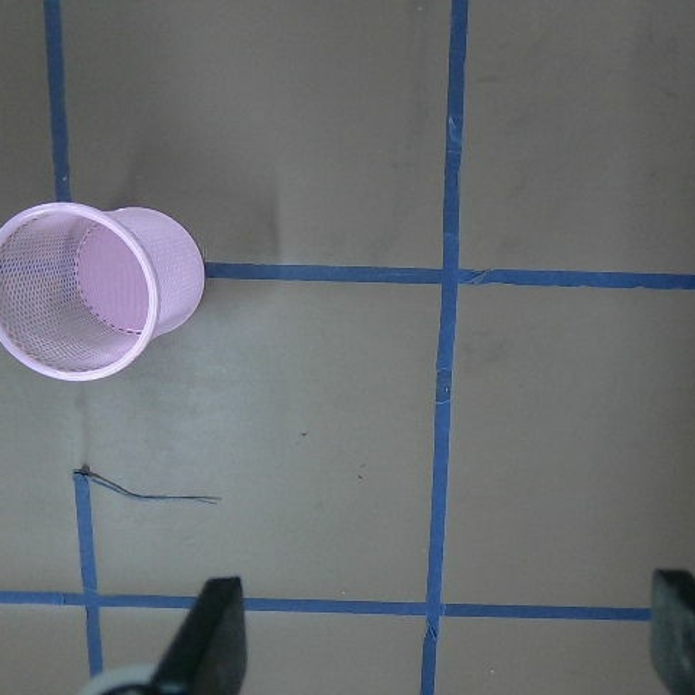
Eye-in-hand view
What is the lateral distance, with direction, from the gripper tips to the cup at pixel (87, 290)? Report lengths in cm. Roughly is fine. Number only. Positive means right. -21
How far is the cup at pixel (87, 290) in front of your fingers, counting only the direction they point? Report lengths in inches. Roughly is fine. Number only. 11
